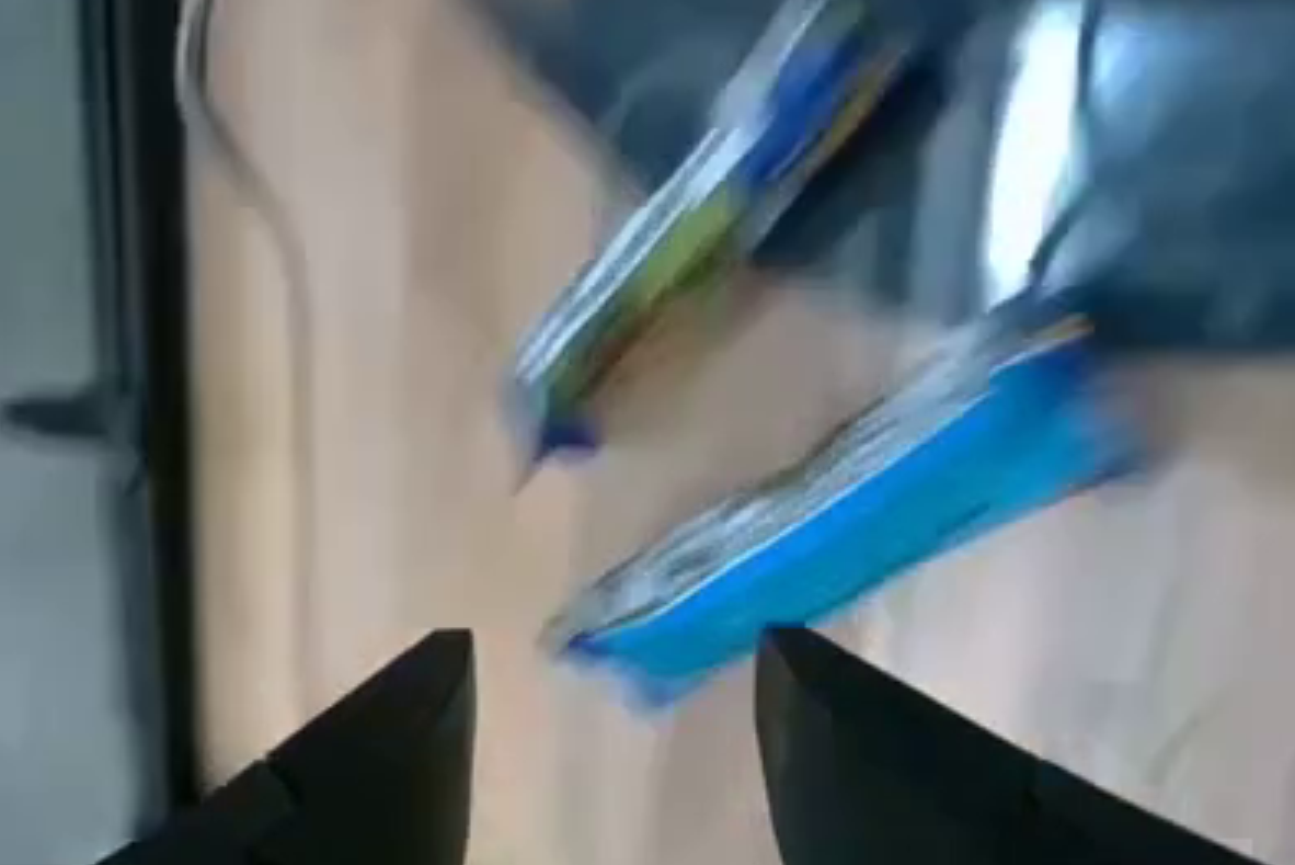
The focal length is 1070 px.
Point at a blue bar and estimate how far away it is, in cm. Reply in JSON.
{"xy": [846, 508], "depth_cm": 21.0}
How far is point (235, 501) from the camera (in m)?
0.360
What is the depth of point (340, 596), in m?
0.337
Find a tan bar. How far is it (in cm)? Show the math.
Pixel: (711, 205)
Edges: (529, 449), (867, 8)
Size in the image = √((867 - 529)² + (449 - 8)²) = 556 px
Real size ≈ 12.8 cm
Depth = focal length · real size / size in the image = 1070 · 12.8 / 556 = 24.6 cm
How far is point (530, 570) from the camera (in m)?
0.289
